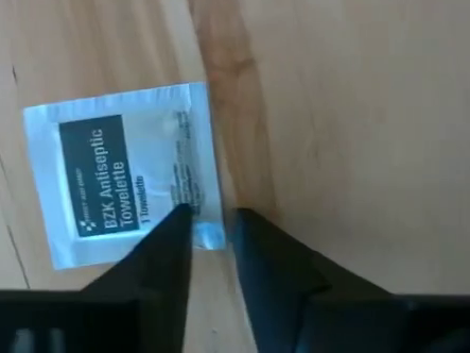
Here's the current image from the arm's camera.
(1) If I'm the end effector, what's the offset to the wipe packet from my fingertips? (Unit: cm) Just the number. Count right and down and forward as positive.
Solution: [-2.9, -2.4, -0.3]
